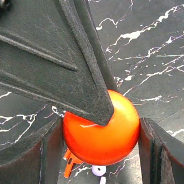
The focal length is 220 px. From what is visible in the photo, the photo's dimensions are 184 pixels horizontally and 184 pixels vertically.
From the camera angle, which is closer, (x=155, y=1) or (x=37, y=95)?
(x=37, y=95)

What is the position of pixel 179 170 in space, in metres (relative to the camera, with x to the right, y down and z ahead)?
(0.028, 0.025, 0.067)

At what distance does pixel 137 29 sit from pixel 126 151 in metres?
0.23

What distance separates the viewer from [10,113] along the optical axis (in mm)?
286

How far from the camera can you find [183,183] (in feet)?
0.21

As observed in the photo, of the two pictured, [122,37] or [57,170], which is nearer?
[57,170]

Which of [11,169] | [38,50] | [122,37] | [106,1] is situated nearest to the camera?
[11,169]

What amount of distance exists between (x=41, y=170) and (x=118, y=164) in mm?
165

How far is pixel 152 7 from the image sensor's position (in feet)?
1.08

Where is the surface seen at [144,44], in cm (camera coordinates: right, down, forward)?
(7.4, -6.7, 30.5)

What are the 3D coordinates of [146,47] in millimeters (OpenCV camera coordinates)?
(76, -62, 303)

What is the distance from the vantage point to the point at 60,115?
278 mm

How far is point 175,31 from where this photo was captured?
1.009ft

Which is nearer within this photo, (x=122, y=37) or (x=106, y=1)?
(x=122, y=37)

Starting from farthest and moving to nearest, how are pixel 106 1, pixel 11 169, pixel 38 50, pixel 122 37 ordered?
pixel 106 1 > pixel 122 37 > pixel 38 50 > pixel 11 169

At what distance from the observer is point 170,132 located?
0.833 ft

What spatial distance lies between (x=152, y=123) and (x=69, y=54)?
6.0cm

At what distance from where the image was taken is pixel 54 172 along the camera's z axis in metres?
0.12

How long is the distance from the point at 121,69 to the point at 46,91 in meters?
0.18

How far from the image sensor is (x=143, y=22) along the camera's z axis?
1.048 feet

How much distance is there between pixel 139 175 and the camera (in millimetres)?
240
